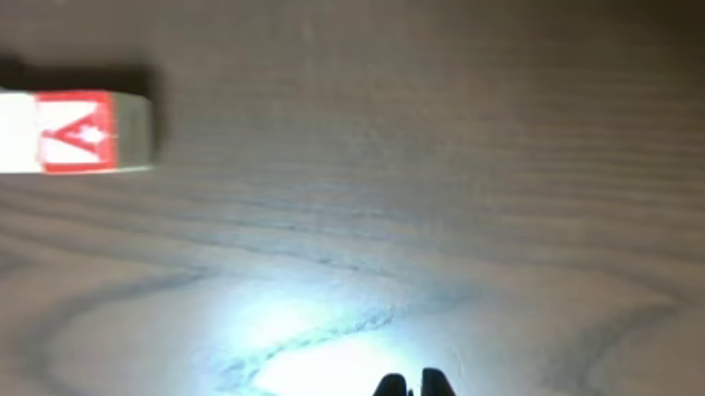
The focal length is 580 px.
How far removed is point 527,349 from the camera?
231mm

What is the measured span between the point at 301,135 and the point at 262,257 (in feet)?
0.176

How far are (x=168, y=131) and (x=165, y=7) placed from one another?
0.050 metres

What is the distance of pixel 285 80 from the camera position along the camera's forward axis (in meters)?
0.237

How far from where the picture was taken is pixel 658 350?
22.3 centimetres

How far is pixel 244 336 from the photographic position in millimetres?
248

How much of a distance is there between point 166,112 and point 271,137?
0.045 metres

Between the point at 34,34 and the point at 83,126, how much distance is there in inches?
2.46

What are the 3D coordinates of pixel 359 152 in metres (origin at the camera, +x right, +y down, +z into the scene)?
(0.003, -0.018, 0.235)

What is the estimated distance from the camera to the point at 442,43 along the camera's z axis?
0.226m

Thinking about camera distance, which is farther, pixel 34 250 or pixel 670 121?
pixel 34 250

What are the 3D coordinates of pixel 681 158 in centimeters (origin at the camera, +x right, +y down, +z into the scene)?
(13.0, -1.6, 21.6)

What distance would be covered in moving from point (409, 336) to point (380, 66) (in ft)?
0.366

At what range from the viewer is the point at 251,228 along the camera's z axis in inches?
9.60

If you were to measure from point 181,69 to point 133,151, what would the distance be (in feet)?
0.128

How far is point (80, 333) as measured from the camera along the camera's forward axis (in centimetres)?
25.9

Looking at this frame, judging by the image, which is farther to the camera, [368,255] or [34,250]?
[34,250]

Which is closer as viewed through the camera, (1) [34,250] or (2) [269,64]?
(2) [269,64]

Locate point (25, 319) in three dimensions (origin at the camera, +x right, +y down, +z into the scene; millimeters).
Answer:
(-143, 53, 262)

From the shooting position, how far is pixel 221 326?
249 mm

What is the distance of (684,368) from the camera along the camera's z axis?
222mm
